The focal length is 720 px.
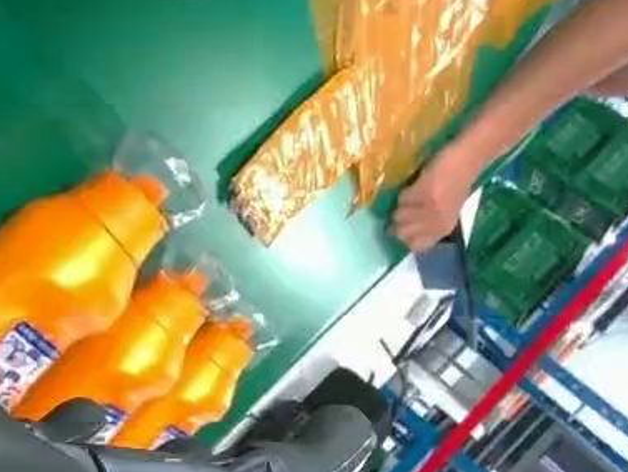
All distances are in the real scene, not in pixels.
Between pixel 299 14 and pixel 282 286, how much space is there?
330 millimetres

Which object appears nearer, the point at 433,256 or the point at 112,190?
the point at 112,190

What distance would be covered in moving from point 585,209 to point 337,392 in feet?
7.333

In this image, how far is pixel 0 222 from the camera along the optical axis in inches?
14.27

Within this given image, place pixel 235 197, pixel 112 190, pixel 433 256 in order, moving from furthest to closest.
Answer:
pixel 433 256
pixel 235 197
pixel 112 190

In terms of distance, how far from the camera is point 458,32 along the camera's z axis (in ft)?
2.112

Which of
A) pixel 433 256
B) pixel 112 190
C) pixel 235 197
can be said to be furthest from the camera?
pixel 433 256

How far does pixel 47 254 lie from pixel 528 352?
98.09 inches

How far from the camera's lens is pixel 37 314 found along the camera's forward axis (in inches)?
13.31

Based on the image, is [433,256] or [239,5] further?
[433,256]

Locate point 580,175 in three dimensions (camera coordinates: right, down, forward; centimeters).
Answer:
(101.3, -22.8, 299.5)

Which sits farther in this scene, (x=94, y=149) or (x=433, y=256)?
(x=433, y=256)

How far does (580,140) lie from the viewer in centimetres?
305.8

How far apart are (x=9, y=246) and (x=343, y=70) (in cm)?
28.4

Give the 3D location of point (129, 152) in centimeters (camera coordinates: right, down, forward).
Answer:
(-10.1, -4.5, 38.4)

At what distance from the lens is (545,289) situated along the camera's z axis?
2861 millimetres

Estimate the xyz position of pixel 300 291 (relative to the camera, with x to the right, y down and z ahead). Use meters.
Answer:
(-0.017, 0.059, 0.769)

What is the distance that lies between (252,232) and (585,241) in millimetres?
2564

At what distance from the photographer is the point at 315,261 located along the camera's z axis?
0.743m

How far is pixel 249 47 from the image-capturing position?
0.433 m

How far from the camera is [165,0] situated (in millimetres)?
357

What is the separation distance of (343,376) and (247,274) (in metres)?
0.518

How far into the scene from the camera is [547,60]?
0.762 meters
